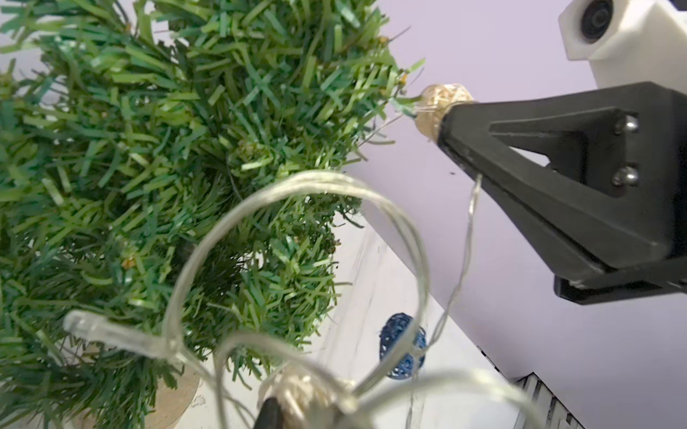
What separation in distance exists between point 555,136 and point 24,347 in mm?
230

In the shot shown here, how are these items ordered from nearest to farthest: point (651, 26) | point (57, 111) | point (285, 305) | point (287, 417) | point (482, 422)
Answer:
1. point (287, 417)
2. point (57, 111)
3. point (285, 305)
4. point (651, 26)
5. point (482, 422)

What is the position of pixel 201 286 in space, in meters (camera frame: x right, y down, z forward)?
(-0.058, 0.027, 0.143)

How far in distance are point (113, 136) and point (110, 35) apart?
28 millimetres

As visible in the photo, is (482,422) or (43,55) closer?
(43,55)

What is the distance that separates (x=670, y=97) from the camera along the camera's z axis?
150mm

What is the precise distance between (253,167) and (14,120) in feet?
0.23

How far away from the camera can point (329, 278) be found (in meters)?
0.17

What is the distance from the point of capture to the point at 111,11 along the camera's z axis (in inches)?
4.15

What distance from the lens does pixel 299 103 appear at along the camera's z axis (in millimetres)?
121

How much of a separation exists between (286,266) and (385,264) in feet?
1.65

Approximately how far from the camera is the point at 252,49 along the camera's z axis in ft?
0.40

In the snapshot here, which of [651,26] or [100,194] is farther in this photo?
[651,26]

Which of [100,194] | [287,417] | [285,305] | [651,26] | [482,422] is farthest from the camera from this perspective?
[482,422]

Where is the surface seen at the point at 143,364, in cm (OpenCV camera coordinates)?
(-9.4, 6.5, 16.3)

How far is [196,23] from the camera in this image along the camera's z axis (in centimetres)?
11.3

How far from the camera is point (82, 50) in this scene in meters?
0.10

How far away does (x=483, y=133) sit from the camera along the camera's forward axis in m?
0.14

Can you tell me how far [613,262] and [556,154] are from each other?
0.05 metres

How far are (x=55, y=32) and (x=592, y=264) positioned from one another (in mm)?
201

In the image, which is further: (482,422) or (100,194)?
(482,422)

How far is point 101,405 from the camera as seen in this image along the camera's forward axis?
0.512 feet

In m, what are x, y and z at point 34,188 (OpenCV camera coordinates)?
(-0.102, -0.008, 0.112)
